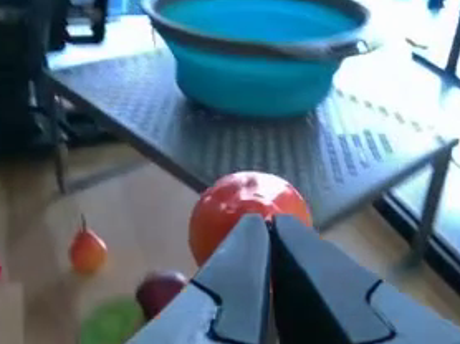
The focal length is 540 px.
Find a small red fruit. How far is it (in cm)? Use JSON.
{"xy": [86, 247], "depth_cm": 46.2}
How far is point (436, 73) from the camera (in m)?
3.25
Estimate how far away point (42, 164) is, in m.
0.61
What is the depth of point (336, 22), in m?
0.49
